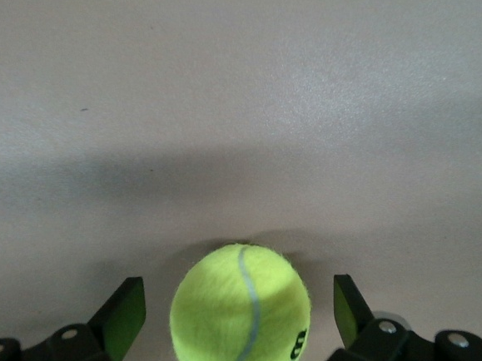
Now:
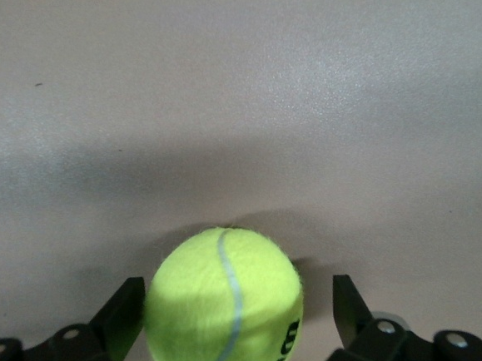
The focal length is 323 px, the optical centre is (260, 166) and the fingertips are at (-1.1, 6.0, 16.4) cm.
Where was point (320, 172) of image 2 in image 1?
[323, 181]
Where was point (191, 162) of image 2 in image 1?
[204, 171]
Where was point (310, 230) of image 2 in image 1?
[310, 233]
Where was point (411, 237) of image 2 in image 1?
[411, 243]
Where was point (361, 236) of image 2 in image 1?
[362, 241]
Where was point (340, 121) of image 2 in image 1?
[343, 137]
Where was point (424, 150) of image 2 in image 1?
[425, 166]
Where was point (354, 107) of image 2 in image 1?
[358, 125]
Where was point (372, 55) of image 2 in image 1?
[377, 80]
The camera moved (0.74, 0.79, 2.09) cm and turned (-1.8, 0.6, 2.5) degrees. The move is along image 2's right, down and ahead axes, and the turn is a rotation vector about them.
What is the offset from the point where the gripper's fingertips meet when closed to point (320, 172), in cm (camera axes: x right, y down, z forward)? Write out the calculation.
In image 1: (323, 181)
Lens distortion: small
With the camera's turn undone = (323, 181) rotated by (1.8, -0.6, -2.5) degrees = (320, 168)
Shift in y = 168 − 172 = -4 px, too small to triangulate
Estimated depth ≈ 16.6 cm
Right of the camera = (x − centre x) × depth ÷ focal length = (320 − 260) × 16.6 ÷ 323 = 3.1 cm
Down from the camera = (y − centre y) × depth ÷ focal length = (172 − 166) × 16.6 ÷ 323 = 0.3 cm
From the fingertips = (right, down, depth) − fingertips = (3.1, 0.3, 16.6) − (-1.1, 6.0, 16.4) = (4.2, -5.7, 0.2) cm
Is that point where the fingertips would close? no
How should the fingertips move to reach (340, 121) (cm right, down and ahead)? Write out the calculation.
In image 1: (343, 137)
Lens distortion: small
With the camera's turn undone = (343, 137) rotated by (1.8, -0.6, -2.5) degrees = (338, 123)
Shift in x = 338 − 340 = -2 px, too small to triangulate
Estimated depth ≈ 16.3 cm
Right of the camera = (x − centre x) × depth ÷ focal length = (340 − 260) × 16.3 ÷ 323 = 4.0 cm
Down from the camera = (y − centre y) × depth ÷ focal length = (121 − 166) × 16.3 ÷ 323 = -2.3 cm
From the fingertips = (right, down, depth) − fingertips = (4.0, -2.3, 16.3) − (-1.1, 6.0, 16.4) = (5.1, -8.3, -0.1) cm
Is that point where the fingertips would close? no
